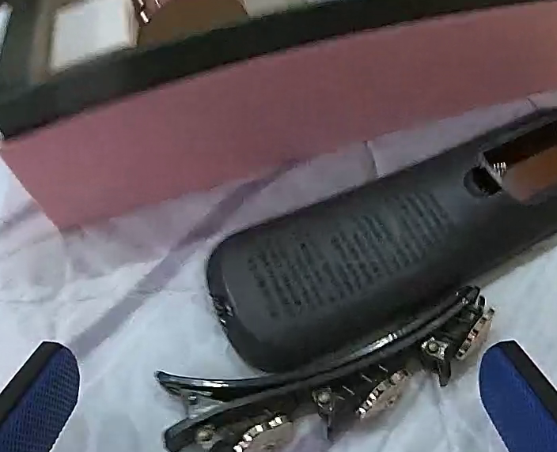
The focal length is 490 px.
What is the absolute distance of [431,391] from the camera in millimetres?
120

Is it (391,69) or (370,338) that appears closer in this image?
(370,338)

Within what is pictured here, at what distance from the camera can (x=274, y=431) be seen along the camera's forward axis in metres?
0.110

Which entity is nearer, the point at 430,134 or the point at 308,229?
the point at 308,229

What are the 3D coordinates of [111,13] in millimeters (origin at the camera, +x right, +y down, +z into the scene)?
(-72, -92, 189)

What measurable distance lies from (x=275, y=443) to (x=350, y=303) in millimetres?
42

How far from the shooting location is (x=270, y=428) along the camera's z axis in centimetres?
11.0

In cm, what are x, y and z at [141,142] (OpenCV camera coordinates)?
(-4.2, -2.5, 14.2)

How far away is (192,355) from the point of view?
5.18 inches

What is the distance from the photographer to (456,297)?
0.129 metres

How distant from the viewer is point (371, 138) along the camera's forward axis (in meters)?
0.170

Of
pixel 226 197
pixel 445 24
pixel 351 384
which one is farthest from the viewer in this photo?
pixel 226 197

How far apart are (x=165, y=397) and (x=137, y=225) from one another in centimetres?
6.0

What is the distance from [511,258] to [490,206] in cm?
1.9

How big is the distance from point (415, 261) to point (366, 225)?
0.71 inches

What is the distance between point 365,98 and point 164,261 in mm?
84

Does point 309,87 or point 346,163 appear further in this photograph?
point 346,163

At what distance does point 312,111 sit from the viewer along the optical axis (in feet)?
0.500

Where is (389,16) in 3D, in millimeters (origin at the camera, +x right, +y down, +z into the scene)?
(33, -62, 132)

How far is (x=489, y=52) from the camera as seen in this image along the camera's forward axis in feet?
0.501

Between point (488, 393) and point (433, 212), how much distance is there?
0.186ft

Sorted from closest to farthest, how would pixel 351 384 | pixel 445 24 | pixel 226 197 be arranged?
pixel 351 384 → pixel 445 24 → pixel 226 197

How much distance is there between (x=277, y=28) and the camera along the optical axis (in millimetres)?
127
